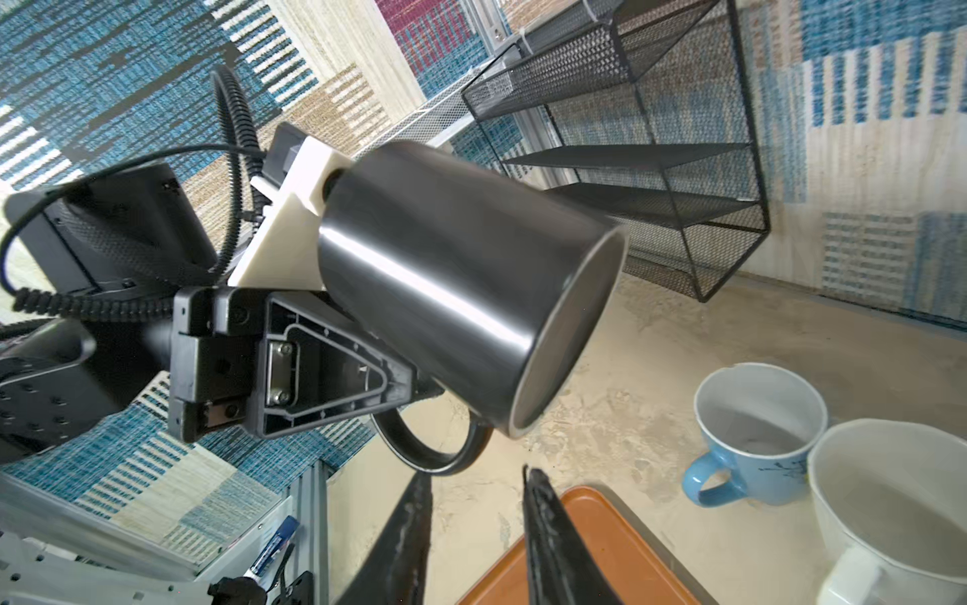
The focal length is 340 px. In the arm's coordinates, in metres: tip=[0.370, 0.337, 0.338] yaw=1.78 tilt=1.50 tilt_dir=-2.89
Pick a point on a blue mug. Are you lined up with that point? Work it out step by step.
Blue mug: at (760, 410)
Where the gripper would land if lowered straight down: below the image
Offset right in the image ~ 0.157 m
Offset up in the image ~ 0.159 m
Image right, in the arm's axes = (cos(yaw), sin(yaw)) = (cos(1.78), sin(1.78)) = (-0.208, 0.978)
Image up, in the arm's axes = (-sin(yaw), cos(yaw)) = (-0.978, -0.208)
Move = offset right * image right + offset up * image up = 0.157 * (-0.208, 0.978) + 0.159 * (-0.978, -0.208) = (-0.188, 0.120) m
Goal = tip + move = (0.370, 0.337) + (-0.188, 0.120) = (0.182, 0.457) m
Distance to move = sqrt((-0.188)**2 + 0.120**2) = 0.223 m
Lined up (within 0.02 m)? 0.223 >= 0.02, so no
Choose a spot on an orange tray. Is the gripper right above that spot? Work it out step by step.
Orange tray: at (636, 572)
Where the gripper would land if lowered straight down: below the image
Offset right in the image ~ -0.001 m
Offset up in the image ~ 0.090 m
Image right, in the arm's axes = (cos(yaw), sin(yaw)) = (cos(1.78), sin(1.78)) = (-0.208, 0.978)
Image up, in the arm's axes = (-sin(yaw), cos(yaw)) = (-0.978, -0.208)
Move = offset right * image right + offset up * image up = -0.001 * (-0.208, 0.978) + 0.090 * (-0.978, -0.208) = (-0.088, -0.020) m
Goal = tip + move = (0.370, 0.337) + (-0.088, -0.020) = (0.282, 0.317) m
Distance to move = sqrt((-0.088)**2 + (-0.020)**2) = 0.090 m
Lined up (within 0.02 m)? 0.090 >= 0.02, so no
